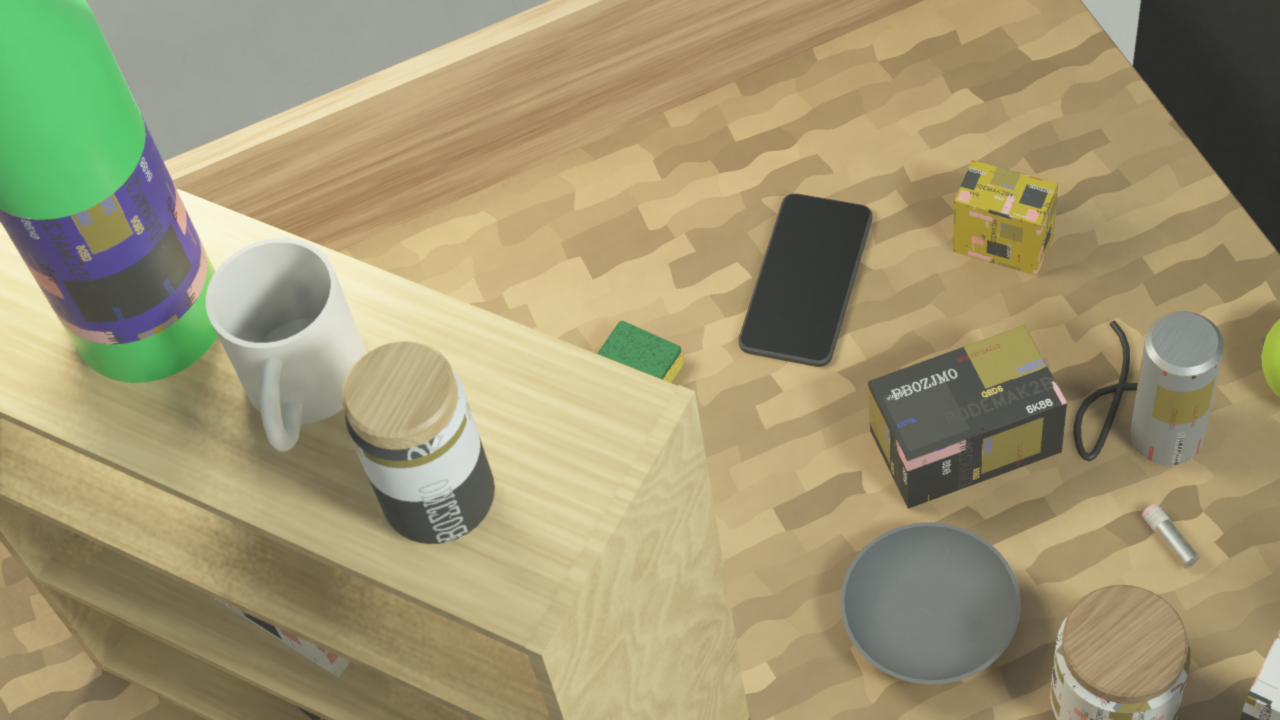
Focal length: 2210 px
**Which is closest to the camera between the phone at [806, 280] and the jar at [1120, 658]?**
The jar.

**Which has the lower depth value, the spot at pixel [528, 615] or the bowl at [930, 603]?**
The spot at pixel [528, 615].

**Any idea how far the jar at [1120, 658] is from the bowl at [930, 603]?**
0.18 m.

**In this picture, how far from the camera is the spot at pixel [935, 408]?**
1.58 m.

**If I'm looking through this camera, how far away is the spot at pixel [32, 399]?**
1.22 m.

